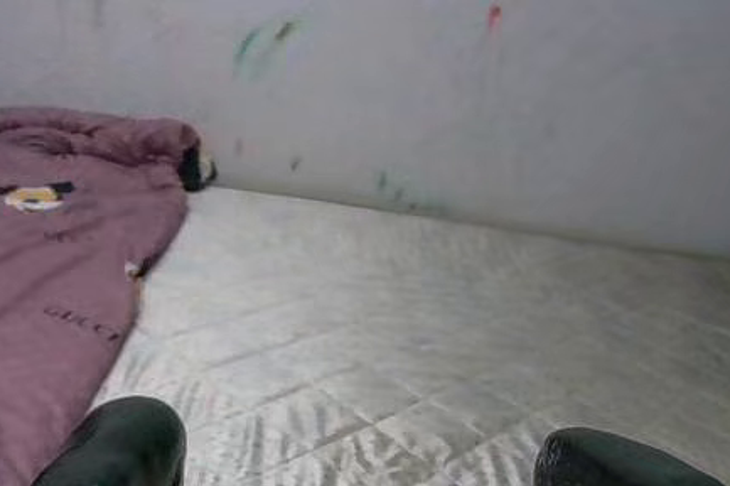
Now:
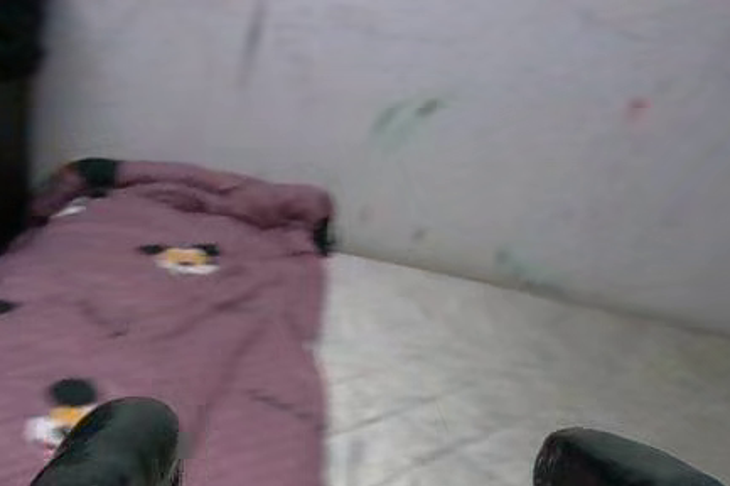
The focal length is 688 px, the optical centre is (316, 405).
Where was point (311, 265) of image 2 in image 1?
[172, 198]
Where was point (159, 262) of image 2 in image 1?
[6, 201]
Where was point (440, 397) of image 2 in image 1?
[263, 309]
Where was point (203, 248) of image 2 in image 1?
[54, 186]
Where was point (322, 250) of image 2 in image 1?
[195, 184]
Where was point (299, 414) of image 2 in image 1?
[94, 327]
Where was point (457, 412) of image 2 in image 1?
[275, 322]
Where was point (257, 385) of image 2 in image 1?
[58, 303]
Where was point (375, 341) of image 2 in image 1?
[216, 263]
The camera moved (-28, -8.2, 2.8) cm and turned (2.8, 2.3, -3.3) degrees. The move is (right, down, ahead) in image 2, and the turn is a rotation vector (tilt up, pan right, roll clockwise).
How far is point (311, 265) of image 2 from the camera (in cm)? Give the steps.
Match in image 1: (172, 198)
Lens distortion: small
With the camera's turn undone = (172, 198) rotated by (-2.8, -2.3, 3.3) degrees = (156, 224)
Shift in x = 156 - 311 = -155 px
Pixels from centre = 156 - 316 = -160 px
Depth = (focal length * move right - pixels from centre * move ahead) / shift = (688 * (-28) - (-160) * 2.8) / (-155) = (-19264 - (-448)) / (-155) = -18816 / (-155) = 121.4 cm
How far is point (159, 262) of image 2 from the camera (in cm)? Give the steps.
Match in image 1: (6, 201)
Lens distortion: small
With the camera's turn undone = (6, 201) rotated by (-2.8, -2.3, 3.3) degrees = (-12, 215)
Shift in x = -12 - 159 = -171 px
Pixels from centre = -12 - 316 = -328 px
Depth = (focal length * move right - pixels from centre * move ahead) / shift = (688 * (-28) - (-328) * 2.8) / (-171) = (-19264 - (-918.4)) / (-171) = -18345.6 / (-171) = 107.3 cm
